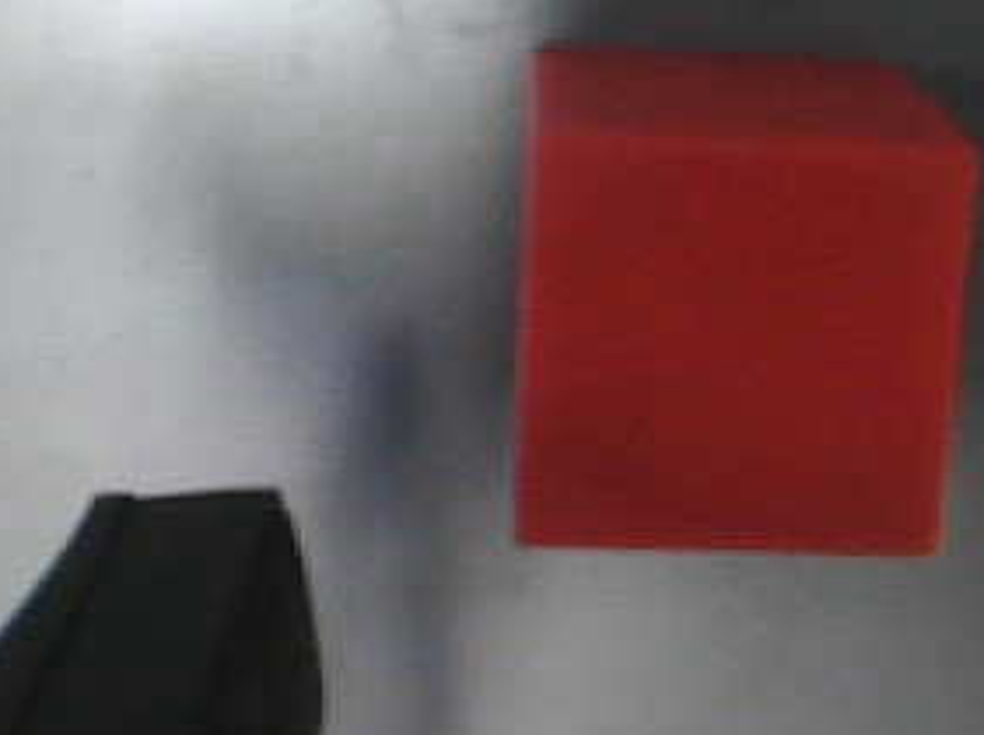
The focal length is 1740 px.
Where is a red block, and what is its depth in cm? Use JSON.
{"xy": [751, 222], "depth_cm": 13.1}
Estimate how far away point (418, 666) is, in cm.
17.3
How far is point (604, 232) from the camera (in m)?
0.131
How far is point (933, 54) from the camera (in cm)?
15.8
